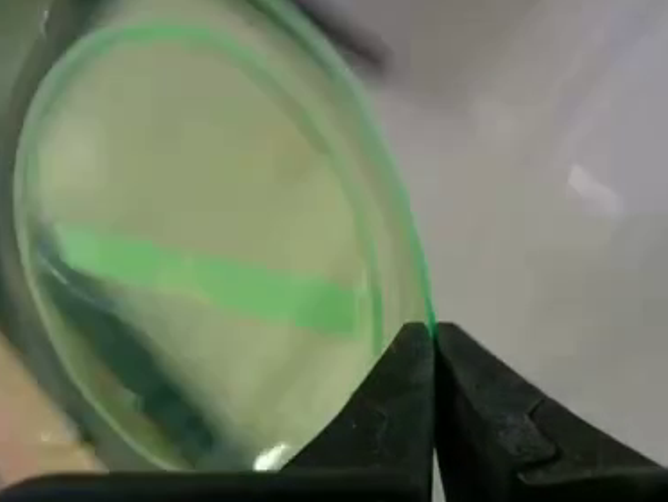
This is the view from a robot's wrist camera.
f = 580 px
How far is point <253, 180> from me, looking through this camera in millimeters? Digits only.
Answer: 161
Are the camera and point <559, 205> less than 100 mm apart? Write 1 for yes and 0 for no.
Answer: 0
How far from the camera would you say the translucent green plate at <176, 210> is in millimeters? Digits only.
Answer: 171
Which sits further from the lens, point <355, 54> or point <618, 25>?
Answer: point <355, 54>
